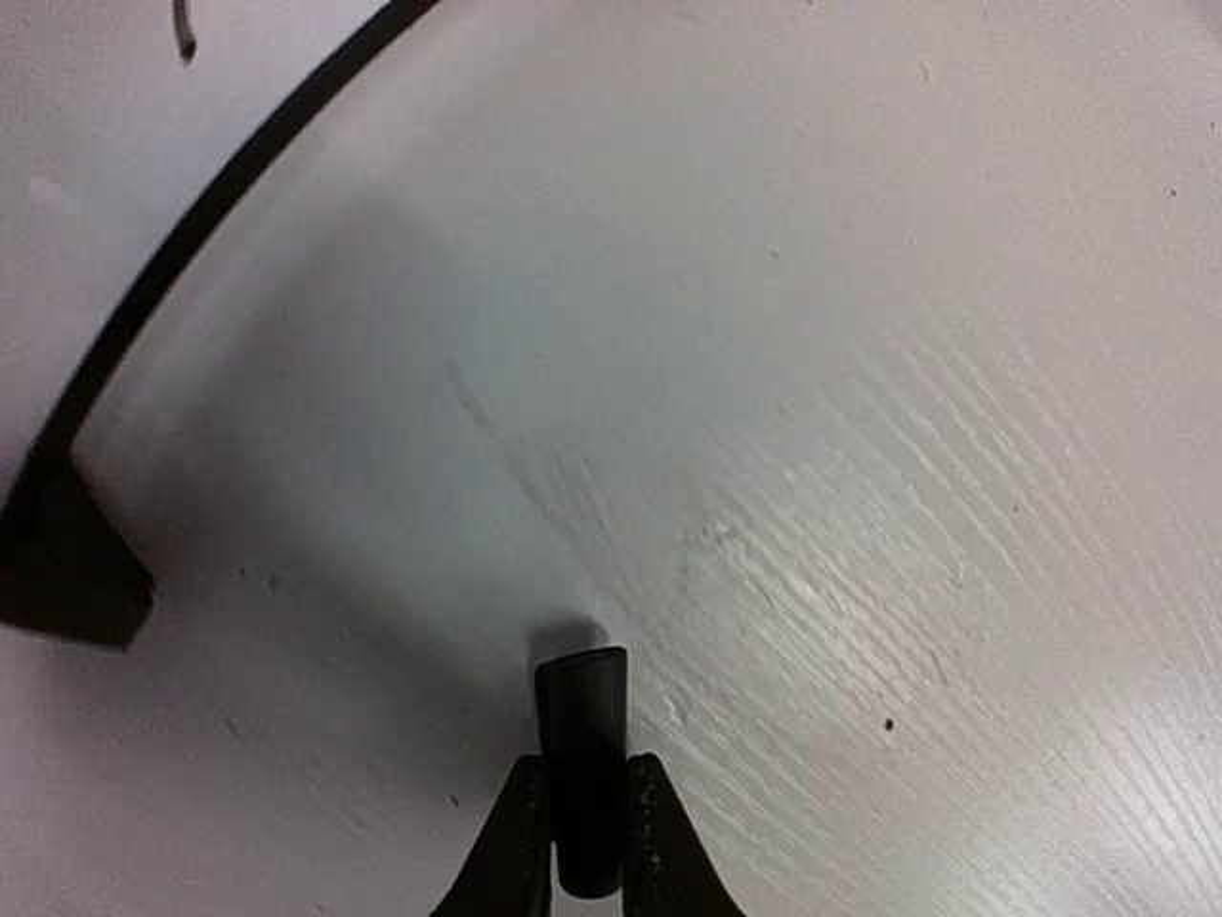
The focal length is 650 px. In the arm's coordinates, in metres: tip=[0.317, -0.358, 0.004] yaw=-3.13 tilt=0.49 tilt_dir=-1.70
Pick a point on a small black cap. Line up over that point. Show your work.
Small black cap: at (583, 717)
Where the gripper would land: (596, 776)
Gap right in the image ≈ -0.002 m
Gap up in the image ≈ 0.010 m
Image right, in the arm's axes = (cos(yaw), sin(yaw)) = (cos(-3.13), sin(-3.13)) = (-1.000, -0.012)
Image up, in the arm's axes = (-sin(yaw), cos(yaw)) = (0.012, -1.000)
Move = gap right × image right + gap up × image up = -0.002 × (-1.000, -0.012) + 0.010 × (0.012, -1.000) = (0.002, -0.010) m
New position = tip + move = (0.317, -0.358) + (0.002, -0.010) = (0.319, -0.368) m
Length of the move = √(0.002² + (-0.010)²) = 0.010 m
Lined up already (within 0.02 m)? 0.010 < 0.02, so yes
